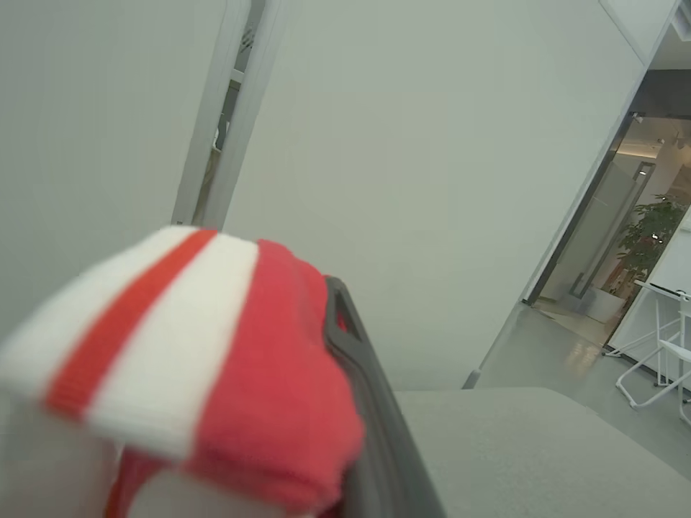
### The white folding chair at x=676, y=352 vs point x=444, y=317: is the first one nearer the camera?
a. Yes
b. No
b

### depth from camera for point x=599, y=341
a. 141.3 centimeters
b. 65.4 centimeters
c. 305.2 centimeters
c

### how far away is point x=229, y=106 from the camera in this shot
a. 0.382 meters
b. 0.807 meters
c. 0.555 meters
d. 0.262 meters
c

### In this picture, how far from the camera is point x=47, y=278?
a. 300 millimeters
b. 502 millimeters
b

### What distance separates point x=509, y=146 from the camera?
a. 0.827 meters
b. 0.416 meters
a

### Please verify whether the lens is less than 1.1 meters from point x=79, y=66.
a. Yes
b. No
a

